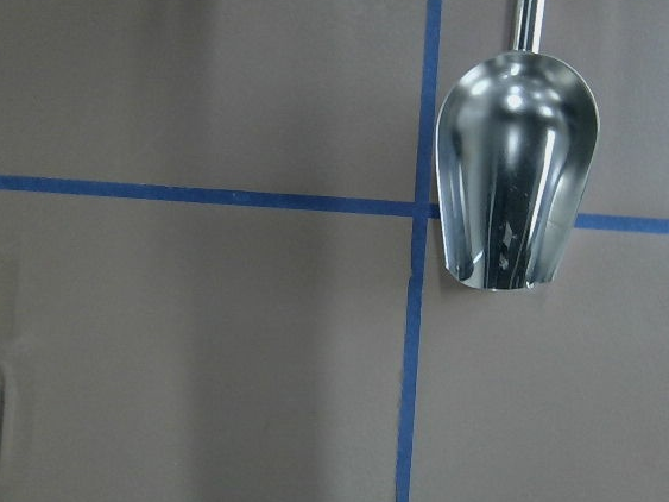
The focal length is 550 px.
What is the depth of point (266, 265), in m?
0.37
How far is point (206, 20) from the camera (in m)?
0.38
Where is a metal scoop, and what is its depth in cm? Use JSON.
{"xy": [517, 171], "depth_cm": 33.8}
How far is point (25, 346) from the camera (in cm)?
36.9
